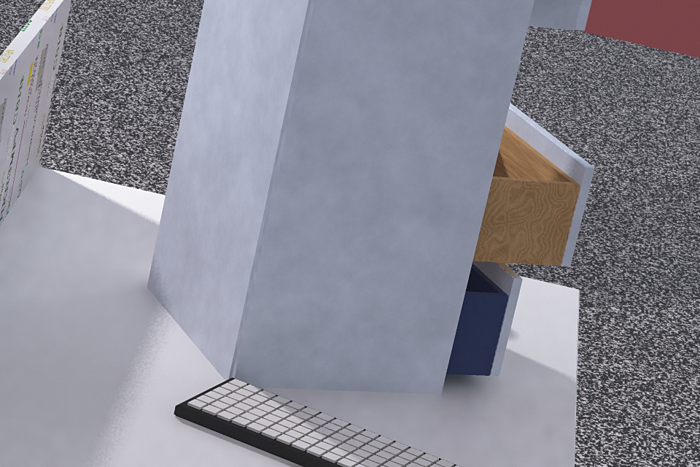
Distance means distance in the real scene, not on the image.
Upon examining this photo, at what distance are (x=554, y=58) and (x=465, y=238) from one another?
4501mm

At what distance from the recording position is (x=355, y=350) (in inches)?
134.76

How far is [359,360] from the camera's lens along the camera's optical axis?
343.0 cm

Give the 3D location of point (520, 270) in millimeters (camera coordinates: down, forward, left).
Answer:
(77, 6104, -355)

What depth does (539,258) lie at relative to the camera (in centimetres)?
350.5

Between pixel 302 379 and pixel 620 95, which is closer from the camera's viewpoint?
pixel 302 379

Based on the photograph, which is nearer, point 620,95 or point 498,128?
point 498,128

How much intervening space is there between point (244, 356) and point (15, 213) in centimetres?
54.6

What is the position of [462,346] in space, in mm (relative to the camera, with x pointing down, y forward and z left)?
(135, 3510, -135)

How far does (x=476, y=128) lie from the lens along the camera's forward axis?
132.85 inches

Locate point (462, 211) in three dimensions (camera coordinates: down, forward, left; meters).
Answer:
(-0.026, 3.409, -0.131)

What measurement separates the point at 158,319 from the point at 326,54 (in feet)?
1.480

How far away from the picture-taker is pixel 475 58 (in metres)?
3.339

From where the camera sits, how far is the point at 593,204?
6.663 meters

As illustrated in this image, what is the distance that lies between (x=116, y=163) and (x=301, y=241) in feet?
9.539

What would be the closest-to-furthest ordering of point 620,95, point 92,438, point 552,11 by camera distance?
point 92,438, point 552,11, point 620,95

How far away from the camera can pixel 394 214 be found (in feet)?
11.070

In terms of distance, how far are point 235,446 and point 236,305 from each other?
0.219 meters

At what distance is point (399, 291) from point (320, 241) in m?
0.128

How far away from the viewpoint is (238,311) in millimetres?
3365

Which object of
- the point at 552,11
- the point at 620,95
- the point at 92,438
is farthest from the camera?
the point at 620,95

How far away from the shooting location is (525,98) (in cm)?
742.3
